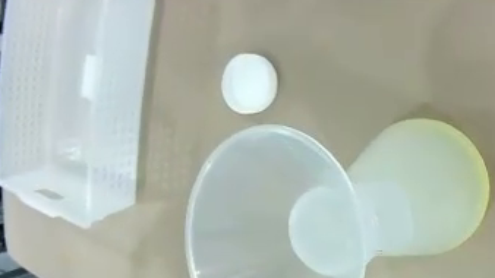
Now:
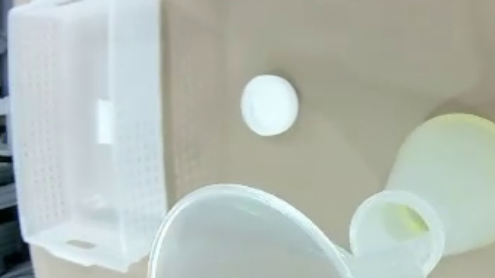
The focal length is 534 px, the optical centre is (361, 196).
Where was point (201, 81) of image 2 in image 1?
[188, 49]
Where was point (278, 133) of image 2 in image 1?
[254, 113]
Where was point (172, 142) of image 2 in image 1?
[151, 106]
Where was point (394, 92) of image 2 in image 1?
[372, 89]
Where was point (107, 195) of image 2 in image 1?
[83, 148]
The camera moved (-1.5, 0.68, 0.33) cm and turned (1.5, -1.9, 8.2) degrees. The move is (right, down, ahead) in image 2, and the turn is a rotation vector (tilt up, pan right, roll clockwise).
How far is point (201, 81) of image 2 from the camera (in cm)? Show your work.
In image 1: (188, 49)
Lens distortion: too large to triangulate
Estimated depth ≈ 49.9 cm
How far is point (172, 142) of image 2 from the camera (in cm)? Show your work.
In image 1: (151, 106)
Lens distortion: too large to triangulate
Estimated depth ≈ 53.1 cm
